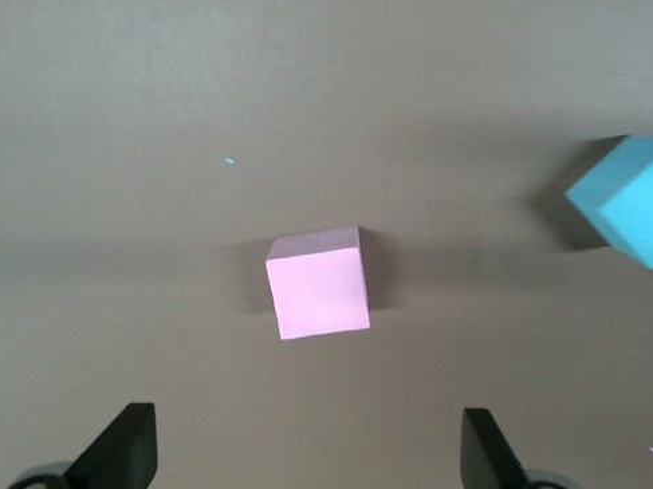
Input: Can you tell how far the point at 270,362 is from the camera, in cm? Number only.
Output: 43.6
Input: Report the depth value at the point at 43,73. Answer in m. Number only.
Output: 0.378
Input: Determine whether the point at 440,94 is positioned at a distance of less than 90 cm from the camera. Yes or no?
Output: Yes.
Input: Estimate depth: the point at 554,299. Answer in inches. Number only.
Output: 16.0
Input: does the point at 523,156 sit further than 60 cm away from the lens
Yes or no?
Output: No.
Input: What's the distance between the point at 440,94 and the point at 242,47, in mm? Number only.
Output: 145
